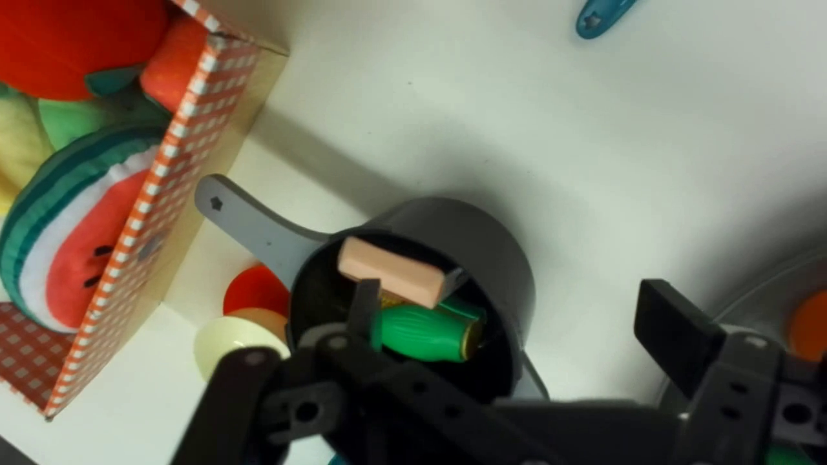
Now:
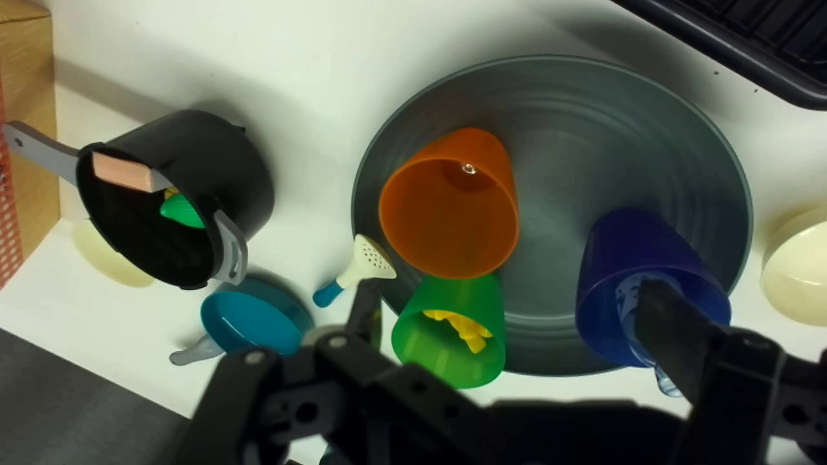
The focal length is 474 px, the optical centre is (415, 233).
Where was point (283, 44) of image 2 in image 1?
[613, 137]
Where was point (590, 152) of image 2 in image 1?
out of view
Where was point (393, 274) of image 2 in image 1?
out of view
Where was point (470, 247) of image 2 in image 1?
out of view
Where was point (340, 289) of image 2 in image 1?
hidden
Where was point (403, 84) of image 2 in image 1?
[771, 210]
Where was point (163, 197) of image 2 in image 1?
[363, 304]
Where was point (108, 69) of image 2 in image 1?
[336, 132]
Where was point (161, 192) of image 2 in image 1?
[362, 297]
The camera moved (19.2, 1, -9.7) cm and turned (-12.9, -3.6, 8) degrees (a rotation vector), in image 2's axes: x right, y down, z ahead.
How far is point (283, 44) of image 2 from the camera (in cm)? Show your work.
In image 1: (613, 137)
Lens distortion: small
Without the rotation = (613, 137) rotated by (12.9, 3.6, -8) degrees = (642, -19)
Disparity in x = 642 - 283 = 359 px
Pixels from centre = 642 - 415 = 227 px
Depth = (focal length * move right - pixels from centre * move ahead) / disparity = (474 * 19.2 - 227 * (-9.7)) / 359 = (9100.8 - (-2201.9)) / 359 = 11302.7 / 359 = 31.5 cm
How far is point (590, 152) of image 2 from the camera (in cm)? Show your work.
In image 1: out of view, so can't triangulate
Depth by eye: about 29.9 cm
